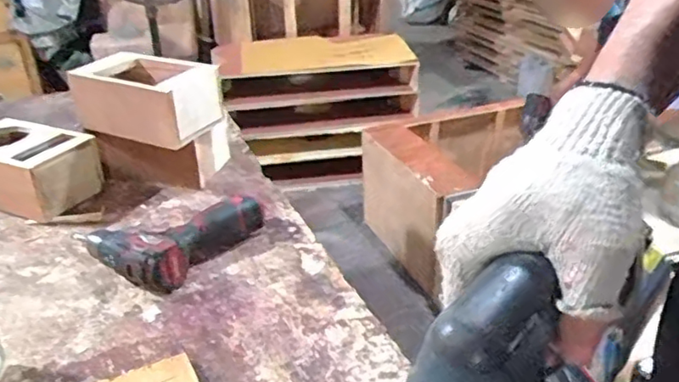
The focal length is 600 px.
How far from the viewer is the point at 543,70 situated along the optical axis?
2708 millimetres

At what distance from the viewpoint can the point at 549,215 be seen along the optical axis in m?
0.269

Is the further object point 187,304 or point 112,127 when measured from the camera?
point 112,127

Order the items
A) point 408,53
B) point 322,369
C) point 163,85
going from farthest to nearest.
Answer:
point 408,53 → point 163,85 → point 322,369

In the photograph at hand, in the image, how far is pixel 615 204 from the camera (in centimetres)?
26.3

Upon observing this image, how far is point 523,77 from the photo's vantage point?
2749mm

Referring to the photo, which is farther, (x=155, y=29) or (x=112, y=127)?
(x=155, y=29)

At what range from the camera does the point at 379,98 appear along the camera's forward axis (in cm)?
225.3

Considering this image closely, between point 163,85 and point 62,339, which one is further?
point 163,85

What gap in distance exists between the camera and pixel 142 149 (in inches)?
36.87

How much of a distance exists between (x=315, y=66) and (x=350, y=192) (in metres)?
0.499

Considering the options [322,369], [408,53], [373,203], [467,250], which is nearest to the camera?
[467,250]

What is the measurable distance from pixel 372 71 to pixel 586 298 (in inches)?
81.54

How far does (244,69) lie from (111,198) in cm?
150.9

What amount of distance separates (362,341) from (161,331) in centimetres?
21.7

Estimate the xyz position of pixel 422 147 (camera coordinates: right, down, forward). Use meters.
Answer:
(0.248, -0.131, 1.819)

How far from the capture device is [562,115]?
0.306 m

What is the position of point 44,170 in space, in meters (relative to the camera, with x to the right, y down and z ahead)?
(-0.402, -0.028, 0.805)

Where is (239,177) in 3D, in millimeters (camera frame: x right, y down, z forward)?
(-159, -21, 953)

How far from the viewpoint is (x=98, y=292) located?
699mm

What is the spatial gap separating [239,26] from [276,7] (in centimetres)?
20.4

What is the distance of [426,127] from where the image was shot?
2.002 meters

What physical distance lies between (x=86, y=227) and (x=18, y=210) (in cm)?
11.3
